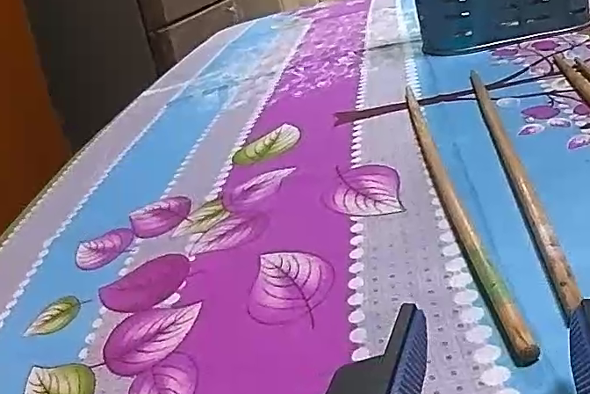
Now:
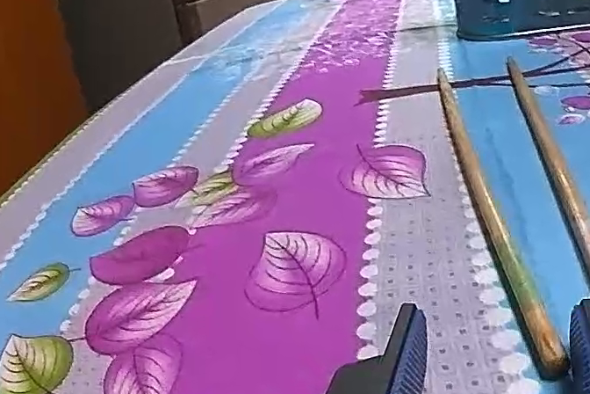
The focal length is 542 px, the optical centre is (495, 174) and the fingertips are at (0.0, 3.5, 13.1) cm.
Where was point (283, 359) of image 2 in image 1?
[286, 367]
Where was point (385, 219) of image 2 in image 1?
[367, 235]
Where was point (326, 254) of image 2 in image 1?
[316, 270]
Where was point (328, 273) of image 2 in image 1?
[320, 287]
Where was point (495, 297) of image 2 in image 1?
[468, 298]
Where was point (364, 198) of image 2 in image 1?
[346, 216]
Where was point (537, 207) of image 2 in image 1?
[501, 216]
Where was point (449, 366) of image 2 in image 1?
[430, 360]
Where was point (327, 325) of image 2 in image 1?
[323, 333]
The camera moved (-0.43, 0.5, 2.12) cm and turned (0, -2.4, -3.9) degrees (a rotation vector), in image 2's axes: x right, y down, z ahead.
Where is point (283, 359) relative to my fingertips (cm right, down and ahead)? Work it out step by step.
In image 1: (286, 367)
Lens distortion: too large to triangulate
Estimated depth ≈ 13.3 cm
Right of the camera ≈ -5.8 cm
Down from the camera ≈ 5.0 cm
From the fingertips = (right, down, depth) - fingertips = (-5.8, 5.0, 13.3) - (0.0, 3.5, 13.1) = (-5.8, 1.5, 0.2) cm
Between the fingers? no
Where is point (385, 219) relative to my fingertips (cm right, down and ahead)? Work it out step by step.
In image 1: (367, 235)
Lens distortion: small
Without the rotation = (367, 235) rotated by (0, 2.4, 3.9) degrees = (387, 226)
Shift in y = 226 - 219 = 7 px, too small to triangulate
Estimated depth ≈ 19.2 cm
Right of the camera = (x - centre x) × depth / focal length = (385 - 495) × 19.2 / 542 = -3.9 cm
Down from the camera = (y - centre y) × depth / focal length = (219 - 174) × 19.2 / 542 = 1.6 cm
From the fingertips = (right, down, depth) - fingertips = (-3.9, 1.6, 19.2) - (0.0, 3.5, 13.1) = (-3.9, -1.9, 6.1) cm
Between the fingers? no
